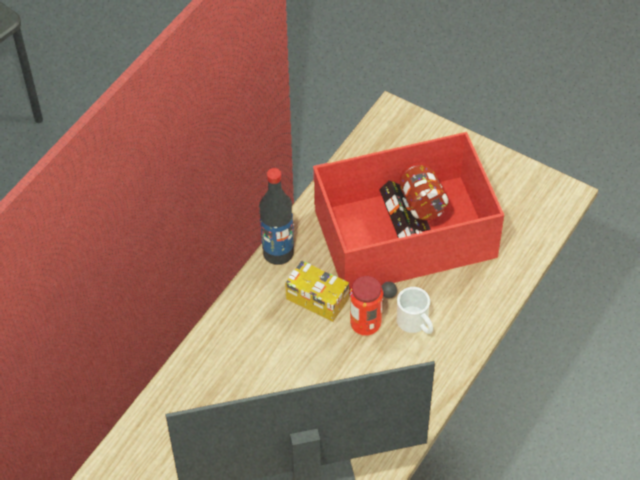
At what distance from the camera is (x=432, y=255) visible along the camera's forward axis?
3410mm

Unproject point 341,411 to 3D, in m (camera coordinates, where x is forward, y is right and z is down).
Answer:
(2.887, 0.042, 0.336)

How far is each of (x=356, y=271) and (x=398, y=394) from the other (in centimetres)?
54.7

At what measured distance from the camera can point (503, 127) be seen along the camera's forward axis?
476.6 centimetres

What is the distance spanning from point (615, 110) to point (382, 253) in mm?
1734

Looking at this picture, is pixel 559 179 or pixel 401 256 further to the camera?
pixel 559 179

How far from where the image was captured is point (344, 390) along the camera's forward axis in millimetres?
2823

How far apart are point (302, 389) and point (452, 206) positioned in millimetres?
947

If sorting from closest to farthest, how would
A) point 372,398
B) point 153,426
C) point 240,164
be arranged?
1. point 372,398
2. point 153,426
3. point 240,164

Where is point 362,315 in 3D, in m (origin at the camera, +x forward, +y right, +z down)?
(3.301, 0.095, 0.169)

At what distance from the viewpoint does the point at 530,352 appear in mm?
4266

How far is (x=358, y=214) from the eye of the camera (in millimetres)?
3574

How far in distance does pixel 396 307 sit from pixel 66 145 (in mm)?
848

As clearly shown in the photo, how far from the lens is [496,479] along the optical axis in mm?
4029

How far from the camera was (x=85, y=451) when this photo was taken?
12.969ft

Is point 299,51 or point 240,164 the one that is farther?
point 299,51

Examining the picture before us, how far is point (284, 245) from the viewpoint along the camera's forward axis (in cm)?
343.4
